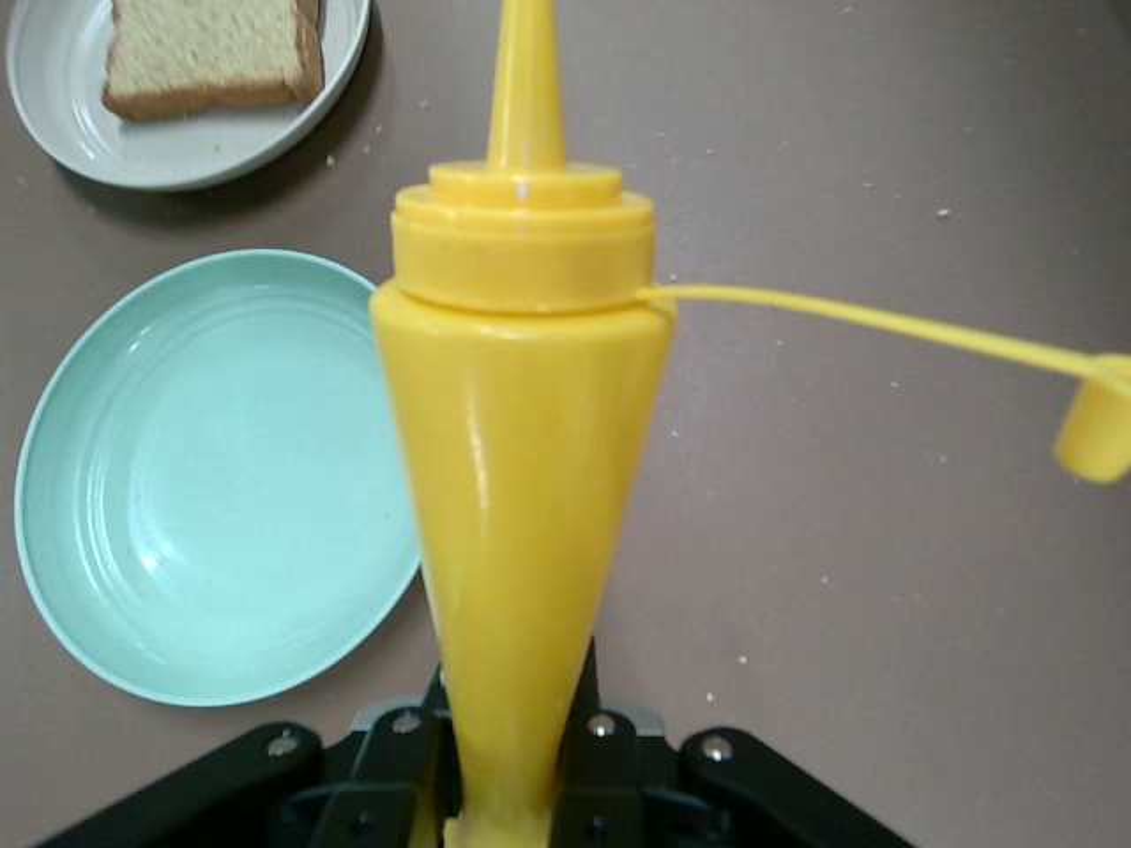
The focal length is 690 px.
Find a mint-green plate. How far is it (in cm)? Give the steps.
Position in the image: (218, 534)
Edge pixels: (169, 272), (245, 700)
Apparent size = √((245 − 169)² + (700 − 272)²) = 435 px
Real size ≈ 19.7 cm
Distance = focal length × real size / apparent size = 690 × 19.7 / 435 = 31.2 cm
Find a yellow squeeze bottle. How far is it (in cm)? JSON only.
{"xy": [523, 348], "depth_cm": 8.5}
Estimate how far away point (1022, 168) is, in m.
0.31
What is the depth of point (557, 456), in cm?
9.2
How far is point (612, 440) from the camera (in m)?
0.09
